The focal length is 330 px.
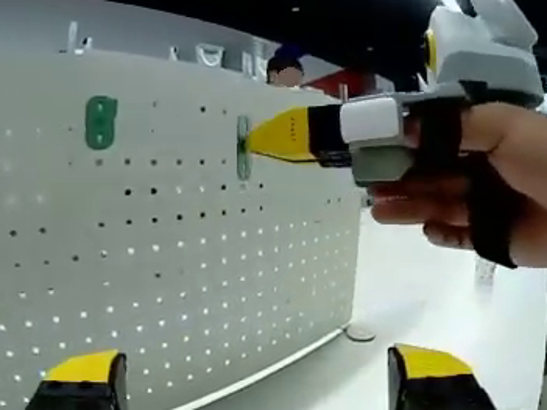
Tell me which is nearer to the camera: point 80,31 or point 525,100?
point 525,100

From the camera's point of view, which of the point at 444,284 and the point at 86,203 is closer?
the point at 86,203

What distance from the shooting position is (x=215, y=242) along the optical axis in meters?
0.334

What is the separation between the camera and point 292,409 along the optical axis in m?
0.337

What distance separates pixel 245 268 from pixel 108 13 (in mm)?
2940

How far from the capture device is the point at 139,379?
28.0 cm

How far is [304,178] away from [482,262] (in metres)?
0.601

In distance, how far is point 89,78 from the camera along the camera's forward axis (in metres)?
0.225

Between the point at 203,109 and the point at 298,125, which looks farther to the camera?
the point at 203,109

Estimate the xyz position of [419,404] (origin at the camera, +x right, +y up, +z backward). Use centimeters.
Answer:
(4.0, -5.4, -7.1)

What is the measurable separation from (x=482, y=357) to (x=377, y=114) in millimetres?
466

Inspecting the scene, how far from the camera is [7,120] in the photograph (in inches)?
7.15

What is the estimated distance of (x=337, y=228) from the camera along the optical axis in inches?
19.14

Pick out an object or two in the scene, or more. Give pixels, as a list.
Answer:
- green hook assembly (242, 153)

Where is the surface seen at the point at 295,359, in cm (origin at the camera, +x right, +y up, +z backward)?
(3.4, -22.6, -44.7)

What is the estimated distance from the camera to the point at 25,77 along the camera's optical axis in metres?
0.186

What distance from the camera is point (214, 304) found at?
0.339 metres

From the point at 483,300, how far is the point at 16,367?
2.652 ft
